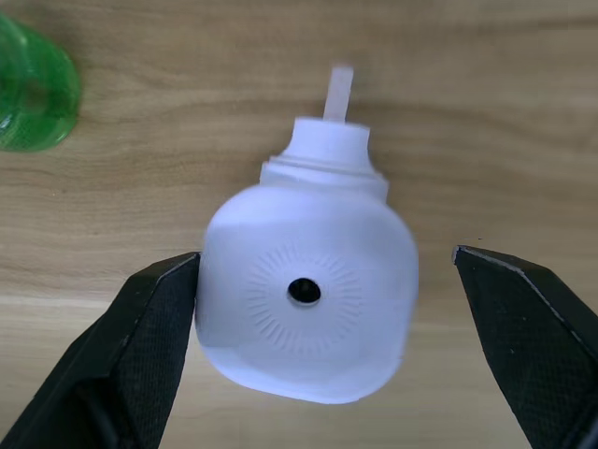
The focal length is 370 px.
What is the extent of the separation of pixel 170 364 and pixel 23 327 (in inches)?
3.91

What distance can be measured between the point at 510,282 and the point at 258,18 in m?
0.105

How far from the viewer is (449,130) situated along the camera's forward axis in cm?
11.5

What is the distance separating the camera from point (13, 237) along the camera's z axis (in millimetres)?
133

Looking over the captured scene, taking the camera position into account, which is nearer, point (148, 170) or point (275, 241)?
point (275, 241)

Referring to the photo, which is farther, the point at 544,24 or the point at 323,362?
the point at 544,24

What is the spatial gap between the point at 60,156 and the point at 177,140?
0.044 m

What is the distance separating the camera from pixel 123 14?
11.6 cm

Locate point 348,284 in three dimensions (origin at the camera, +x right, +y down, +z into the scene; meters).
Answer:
(0.012, 0.014, 0.086)

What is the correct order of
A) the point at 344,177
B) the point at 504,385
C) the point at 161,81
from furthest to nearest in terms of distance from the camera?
the point at 161,81, the point at 344,177, the point at 504,385

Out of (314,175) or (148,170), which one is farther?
(148,170)

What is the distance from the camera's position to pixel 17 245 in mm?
134

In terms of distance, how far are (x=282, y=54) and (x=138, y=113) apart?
0.053 meters

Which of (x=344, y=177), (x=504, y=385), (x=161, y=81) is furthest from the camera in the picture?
(x=161, y=81)

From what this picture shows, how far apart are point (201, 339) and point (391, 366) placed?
4.8 centimetres

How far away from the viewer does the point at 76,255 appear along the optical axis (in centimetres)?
13.3

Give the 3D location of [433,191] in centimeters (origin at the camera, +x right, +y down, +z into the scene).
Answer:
(4.3, -1.2, 11.7)

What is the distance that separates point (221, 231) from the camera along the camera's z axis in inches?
3.55

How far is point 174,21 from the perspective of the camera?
11.6cm

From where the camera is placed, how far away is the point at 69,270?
0.441 feet

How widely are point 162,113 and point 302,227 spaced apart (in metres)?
0.071

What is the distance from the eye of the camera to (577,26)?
0.363 feet

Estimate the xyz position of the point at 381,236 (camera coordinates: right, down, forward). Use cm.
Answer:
(2.0, 0.2, 8.6)
